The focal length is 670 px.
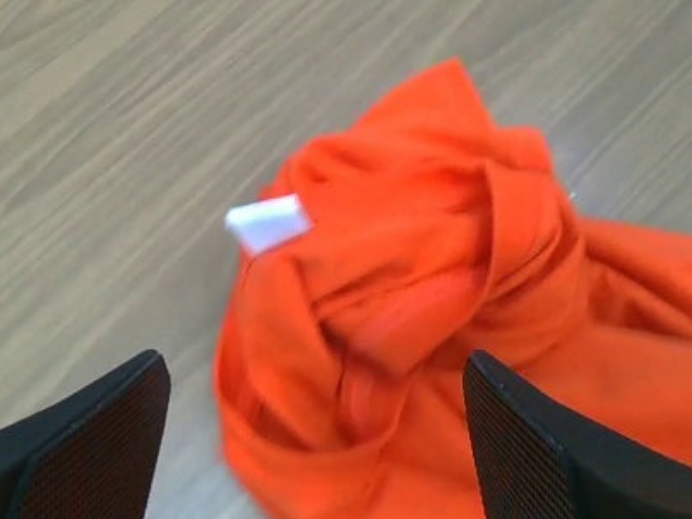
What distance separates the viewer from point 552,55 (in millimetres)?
355

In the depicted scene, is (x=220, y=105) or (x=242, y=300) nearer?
(x=242, y=300)

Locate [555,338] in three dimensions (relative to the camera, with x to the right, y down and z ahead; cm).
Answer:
(8.4, 3.2, 26.9)

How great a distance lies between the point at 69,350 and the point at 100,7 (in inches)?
7.17

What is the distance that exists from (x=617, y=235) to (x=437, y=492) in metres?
0.141

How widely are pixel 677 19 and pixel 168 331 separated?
0.311m

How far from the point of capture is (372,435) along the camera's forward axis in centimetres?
27.0

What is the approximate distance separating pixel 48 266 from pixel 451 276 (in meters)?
0.195

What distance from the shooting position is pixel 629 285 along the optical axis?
294 millimetres

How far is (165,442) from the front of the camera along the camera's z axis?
0.303 meters

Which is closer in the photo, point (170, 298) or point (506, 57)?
point (170, 298)

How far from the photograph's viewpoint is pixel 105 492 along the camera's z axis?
4.36 inches

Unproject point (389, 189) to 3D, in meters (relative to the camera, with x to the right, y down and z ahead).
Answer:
(0.018, -0.029, 0.285)

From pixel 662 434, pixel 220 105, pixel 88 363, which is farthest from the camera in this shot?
pixel 220 105

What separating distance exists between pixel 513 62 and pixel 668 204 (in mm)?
107

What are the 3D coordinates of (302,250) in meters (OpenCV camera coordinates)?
(-0.017, -0.003, 0.260)

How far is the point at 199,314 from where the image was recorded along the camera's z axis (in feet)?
1.044

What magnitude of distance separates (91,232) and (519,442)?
272mm

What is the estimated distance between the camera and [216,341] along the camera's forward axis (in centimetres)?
31.5

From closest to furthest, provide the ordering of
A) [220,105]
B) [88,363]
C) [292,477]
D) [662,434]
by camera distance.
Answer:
[662,434]
[292,477]
[88,363]
[220,105]

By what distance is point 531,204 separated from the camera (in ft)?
0.874

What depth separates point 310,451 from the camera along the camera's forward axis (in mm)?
272

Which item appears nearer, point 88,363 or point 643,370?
point 643,370
